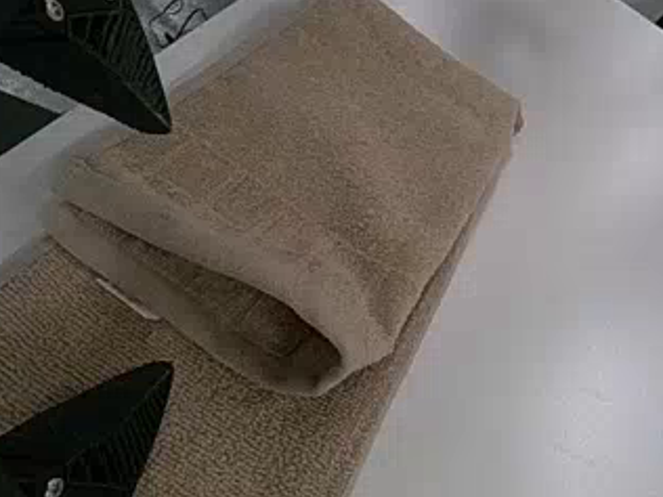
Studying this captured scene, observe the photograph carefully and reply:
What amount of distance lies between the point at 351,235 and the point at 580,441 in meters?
0.161

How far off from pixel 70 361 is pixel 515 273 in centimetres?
23.5

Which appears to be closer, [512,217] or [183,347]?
[183,347]

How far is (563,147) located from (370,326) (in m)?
0.254

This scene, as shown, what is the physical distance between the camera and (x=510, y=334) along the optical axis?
0.251 meters

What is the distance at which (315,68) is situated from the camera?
293mm

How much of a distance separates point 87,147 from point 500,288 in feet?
0.768

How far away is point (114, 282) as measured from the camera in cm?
19.6

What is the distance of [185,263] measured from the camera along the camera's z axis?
20.6cm

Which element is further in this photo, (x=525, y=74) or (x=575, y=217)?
(x=525, y=74)

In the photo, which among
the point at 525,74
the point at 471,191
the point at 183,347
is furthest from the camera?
the point at 525,74

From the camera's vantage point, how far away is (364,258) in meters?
0.227

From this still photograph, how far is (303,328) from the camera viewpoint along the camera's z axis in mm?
209

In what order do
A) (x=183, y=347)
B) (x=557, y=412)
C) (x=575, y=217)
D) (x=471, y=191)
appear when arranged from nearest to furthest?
(x=183, y=347), (x=557, y=412), (x=471, y=191), (x=575, y=217)

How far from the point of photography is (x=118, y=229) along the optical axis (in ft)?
0.670

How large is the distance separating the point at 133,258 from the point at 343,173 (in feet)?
0.376

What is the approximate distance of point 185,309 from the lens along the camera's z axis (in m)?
0.197

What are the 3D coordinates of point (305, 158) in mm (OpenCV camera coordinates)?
(-14, -50, 251)

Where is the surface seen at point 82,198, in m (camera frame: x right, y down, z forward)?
(-0.109, -0.022, 0.203)

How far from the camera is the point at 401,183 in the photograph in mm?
262

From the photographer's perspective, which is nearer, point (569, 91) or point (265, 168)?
point (265, 168)

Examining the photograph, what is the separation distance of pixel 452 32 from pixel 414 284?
0.879 feet

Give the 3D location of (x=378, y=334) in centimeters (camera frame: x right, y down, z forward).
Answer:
(2.2, 3.9, 20.6)
